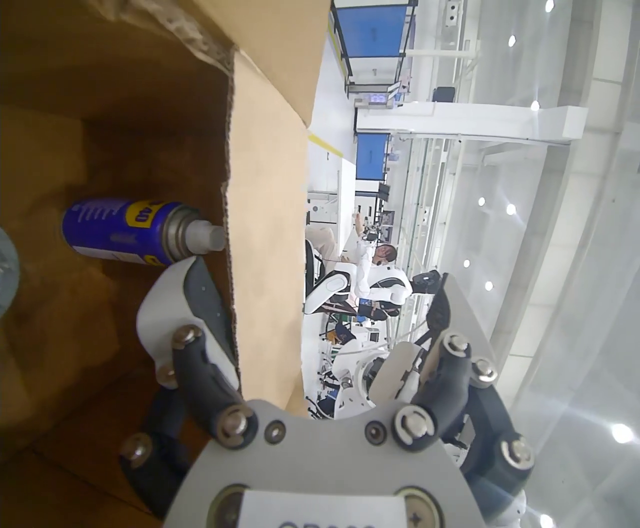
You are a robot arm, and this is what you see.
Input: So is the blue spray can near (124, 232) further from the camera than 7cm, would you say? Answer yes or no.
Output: Yes.
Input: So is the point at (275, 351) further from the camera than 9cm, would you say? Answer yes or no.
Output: Yes.
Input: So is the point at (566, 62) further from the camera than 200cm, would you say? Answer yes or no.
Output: Yes.
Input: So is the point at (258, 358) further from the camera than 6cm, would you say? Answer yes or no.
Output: Yes.
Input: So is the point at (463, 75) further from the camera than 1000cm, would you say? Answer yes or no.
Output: No.
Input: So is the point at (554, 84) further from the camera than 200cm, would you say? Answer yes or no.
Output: Yes.
